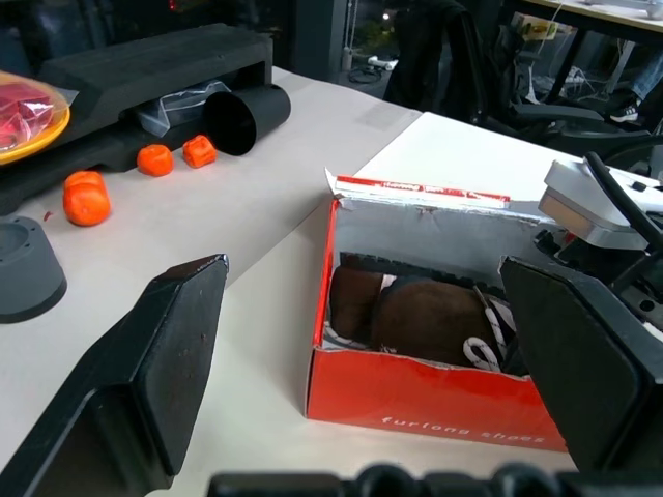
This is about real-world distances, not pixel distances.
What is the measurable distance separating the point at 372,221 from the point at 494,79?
96.6cm

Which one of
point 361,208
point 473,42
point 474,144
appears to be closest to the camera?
point 361,208

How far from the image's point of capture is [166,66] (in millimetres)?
474

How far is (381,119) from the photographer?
0.675 m

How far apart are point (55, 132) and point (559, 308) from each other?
0.429 m

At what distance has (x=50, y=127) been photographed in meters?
0.370

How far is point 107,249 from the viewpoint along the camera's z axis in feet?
1.263

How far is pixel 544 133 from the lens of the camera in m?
1.047

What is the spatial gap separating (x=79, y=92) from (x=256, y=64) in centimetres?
25.2

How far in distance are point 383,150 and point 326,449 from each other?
43.5 centimetres

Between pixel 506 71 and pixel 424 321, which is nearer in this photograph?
pixel 424 321

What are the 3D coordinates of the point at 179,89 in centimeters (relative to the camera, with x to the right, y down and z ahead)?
(-18.4, -19.3, 49.2)

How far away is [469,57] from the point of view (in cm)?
108.5

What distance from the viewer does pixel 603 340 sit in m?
0.066

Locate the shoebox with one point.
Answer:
(435,399)

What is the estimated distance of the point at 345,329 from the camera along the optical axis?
1.039 feet

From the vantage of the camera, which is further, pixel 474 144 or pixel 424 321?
pixel 474 144

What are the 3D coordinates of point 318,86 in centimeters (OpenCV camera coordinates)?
(-2.5, -30.3, 76.2)
